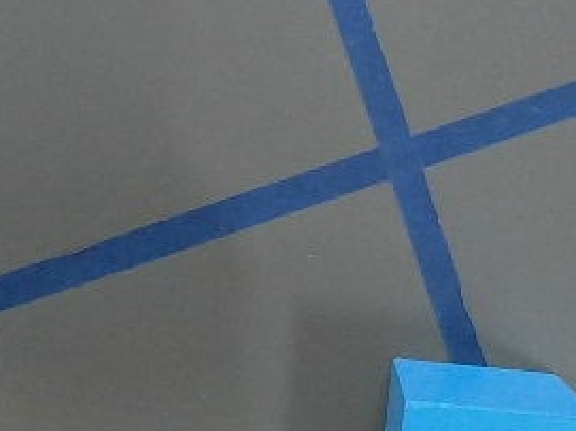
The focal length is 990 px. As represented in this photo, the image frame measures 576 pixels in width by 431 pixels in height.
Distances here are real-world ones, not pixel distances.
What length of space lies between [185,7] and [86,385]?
0.364 feet

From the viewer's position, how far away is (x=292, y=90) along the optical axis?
28.2 cm

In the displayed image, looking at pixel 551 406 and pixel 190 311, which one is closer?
pixel 551 406

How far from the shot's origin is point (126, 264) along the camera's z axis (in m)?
0.287

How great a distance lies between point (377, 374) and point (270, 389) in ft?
0.102

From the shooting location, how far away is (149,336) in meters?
0.288

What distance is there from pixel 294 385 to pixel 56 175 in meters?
0.090

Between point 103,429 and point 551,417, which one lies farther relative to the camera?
point 103,429

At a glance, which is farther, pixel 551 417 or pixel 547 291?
pixel 547 291

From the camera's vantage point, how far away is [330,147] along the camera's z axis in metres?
0.283

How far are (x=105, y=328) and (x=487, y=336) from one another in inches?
4.33

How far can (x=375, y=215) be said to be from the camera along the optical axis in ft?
0.932

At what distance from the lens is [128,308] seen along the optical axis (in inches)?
11.33

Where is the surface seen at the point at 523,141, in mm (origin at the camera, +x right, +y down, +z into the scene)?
(68, -22, 281)

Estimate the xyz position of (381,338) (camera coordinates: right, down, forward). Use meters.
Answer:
(0.027, 0.036, 0.286)

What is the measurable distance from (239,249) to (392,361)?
0.181 feet

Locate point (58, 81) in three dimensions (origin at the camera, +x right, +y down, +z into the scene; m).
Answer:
(-0.064, -0.038, 0.284)

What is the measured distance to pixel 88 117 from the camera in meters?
0.284

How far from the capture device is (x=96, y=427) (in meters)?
0.290

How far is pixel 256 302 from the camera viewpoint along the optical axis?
287 mm

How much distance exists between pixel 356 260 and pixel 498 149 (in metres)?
0.052
